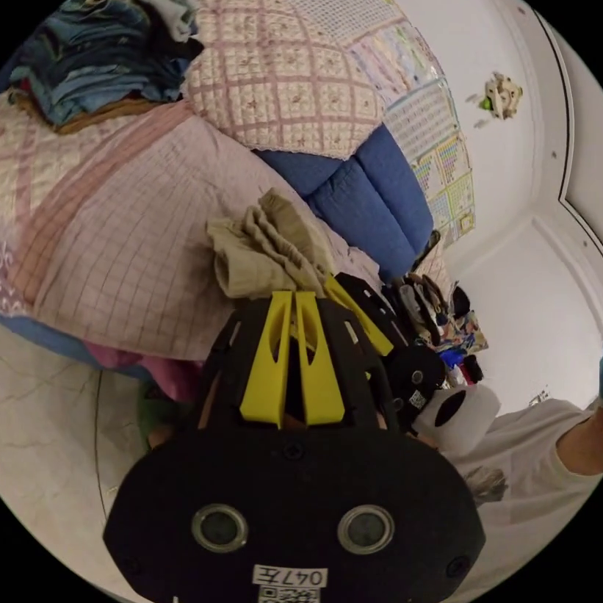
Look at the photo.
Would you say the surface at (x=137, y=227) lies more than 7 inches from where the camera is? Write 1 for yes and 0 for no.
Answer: 1
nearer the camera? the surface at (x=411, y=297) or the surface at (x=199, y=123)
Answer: surface at (x=199, y=123)
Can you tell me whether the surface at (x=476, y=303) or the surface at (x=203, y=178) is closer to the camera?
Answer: surface at (x=203, y=178)
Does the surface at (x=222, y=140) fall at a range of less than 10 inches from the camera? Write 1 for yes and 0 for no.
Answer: 0
